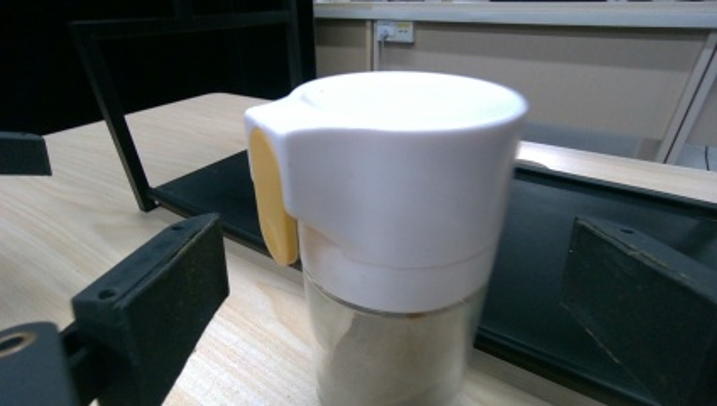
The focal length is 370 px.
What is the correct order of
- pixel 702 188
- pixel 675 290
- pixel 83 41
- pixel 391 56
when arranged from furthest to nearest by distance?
1. pixel 391 56
2. pixel 702 188
3. pixel 83 41
4. pixel 675 290

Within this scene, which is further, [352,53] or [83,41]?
[352,53]

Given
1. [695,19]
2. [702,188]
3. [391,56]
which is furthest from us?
[391,56]

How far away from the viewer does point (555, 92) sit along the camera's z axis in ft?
4.085

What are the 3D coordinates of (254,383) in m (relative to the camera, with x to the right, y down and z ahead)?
(-0.055, 0.095, 0.193)

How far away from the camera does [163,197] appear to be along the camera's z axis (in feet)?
1.100

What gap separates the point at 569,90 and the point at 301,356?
133.4 cm

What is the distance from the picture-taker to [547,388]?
18.7 centimetres

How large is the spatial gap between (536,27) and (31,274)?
1.386m

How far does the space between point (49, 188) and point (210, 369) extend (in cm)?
32.4

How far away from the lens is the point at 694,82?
1031 millimetres

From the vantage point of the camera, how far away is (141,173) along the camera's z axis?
0.338 meters

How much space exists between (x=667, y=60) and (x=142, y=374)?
4.647 feet

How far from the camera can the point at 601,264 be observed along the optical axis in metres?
0.082

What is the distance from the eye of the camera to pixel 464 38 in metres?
1.345

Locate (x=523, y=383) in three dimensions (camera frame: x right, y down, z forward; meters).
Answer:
(0.086, 0.094, 0.190)

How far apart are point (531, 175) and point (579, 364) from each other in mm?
231

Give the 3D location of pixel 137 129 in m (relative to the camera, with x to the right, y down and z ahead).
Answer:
(-0.338, -0.113, 0.561)

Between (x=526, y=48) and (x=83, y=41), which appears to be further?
(x=526, y=48)

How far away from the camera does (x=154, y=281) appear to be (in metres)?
0.065

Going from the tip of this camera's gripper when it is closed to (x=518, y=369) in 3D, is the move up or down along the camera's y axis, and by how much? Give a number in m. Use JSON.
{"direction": "down", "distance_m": 0.083}

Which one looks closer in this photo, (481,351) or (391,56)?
(481,351)

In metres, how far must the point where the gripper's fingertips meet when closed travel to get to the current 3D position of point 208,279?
0.053

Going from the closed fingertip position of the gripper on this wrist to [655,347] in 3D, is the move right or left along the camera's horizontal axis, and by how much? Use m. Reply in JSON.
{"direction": "right", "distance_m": 0.048}

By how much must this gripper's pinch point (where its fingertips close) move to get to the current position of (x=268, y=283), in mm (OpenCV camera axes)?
(-72, 50, 147)

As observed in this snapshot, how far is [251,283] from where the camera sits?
259mm

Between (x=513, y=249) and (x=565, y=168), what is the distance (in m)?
0.204
